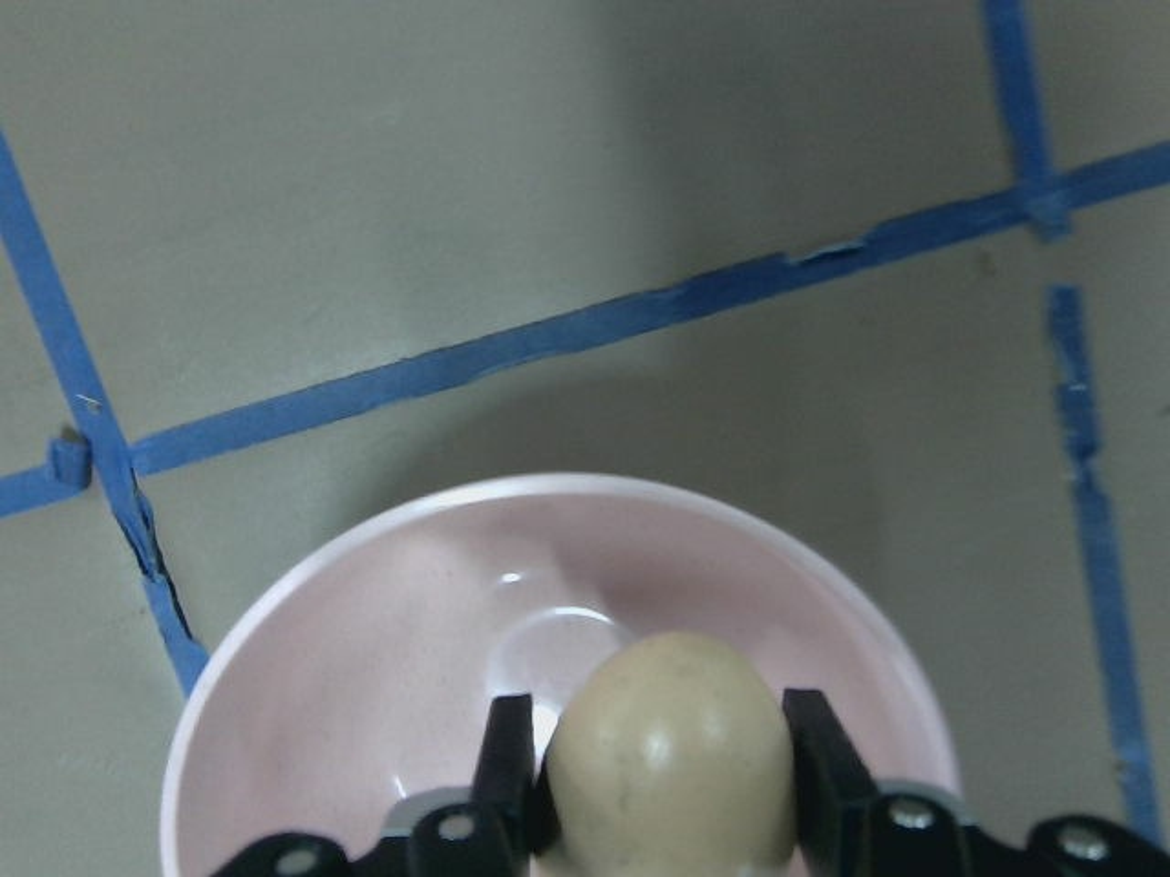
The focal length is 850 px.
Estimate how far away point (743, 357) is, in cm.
21.3
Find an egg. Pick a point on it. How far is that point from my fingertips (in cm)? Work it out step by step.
Where the fingertips would meet: pixel (655, 744), depth: about 16.0 cm
Egg: pixel (668, 759), depth: about 13.1 cm
Forward = object depth - fingertip depth = 13.1 - 16.0 = -2.9 cm
Right of the fingertips: about 0.0 cm
Down from the fingertips: about -0.9 cm
Total distance = sqrt(forward^2 + right^2 + down^2) = sqrt((-2.9)^2 + 0.0^2 + (-0.9)^2) = 3.0 cm
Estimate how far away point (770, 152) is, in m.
0.207
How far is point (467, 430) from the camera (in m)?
0.218
